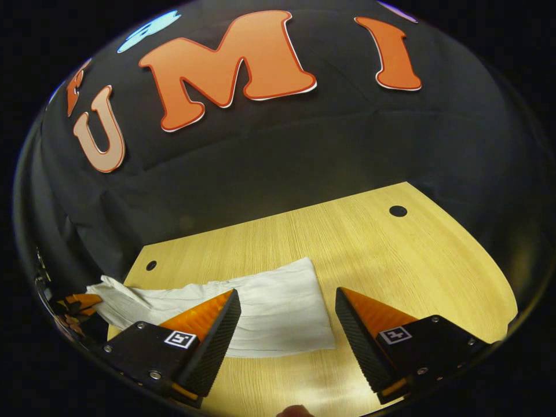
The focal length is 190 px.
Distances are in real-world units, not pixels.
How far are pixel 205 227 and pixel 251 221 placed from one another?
0.523 feet

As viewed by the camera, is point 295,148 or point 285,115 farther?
point 295,148

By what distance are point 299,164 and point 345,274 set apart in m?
0.31

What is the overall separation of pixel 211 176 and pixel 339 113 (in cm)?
36.1

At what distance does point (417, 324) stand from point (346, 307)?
0.06 metres

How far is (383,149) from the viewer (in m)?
0.43

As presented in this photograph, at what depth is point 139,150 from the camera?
367mm

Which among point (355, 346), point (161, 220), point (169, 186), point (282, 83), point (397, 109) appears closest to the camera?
point (355, 346)

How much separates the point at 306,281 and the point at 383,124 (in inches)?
18.42

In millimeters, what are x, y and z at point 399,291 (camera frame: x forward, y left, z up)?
(259, -227, -176)

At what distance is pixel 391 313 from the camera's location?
0.08 m

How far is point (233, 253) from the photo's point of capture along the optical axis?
1.520 feet

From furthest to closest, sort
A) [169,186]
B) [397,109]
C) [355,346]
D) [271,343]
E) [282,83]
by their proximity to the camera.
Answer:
[169,186] → [397,109] → [282,83] → [271,343] → [355,346]

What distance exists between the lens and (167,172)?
429 millimetres

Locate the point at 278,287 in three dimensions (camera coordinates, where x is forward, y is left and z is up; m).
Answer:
(0.340, -0.001, -0.179)

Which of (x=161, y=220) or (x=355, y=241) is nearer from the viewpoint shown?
(x=355, y=241)

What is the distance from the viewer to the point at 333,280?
33.0cm

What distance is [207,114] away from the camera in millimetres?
339

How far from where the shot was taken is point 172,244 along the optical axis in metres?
0.57

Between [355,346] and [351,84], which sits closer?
[355,346]

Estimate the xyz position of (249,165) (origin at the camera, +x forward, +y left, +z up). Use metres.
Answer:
(0.446, 0.071, 0.122)

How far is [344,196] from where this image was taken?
545 mm

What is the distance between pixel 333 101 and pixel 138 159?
20.58 inches
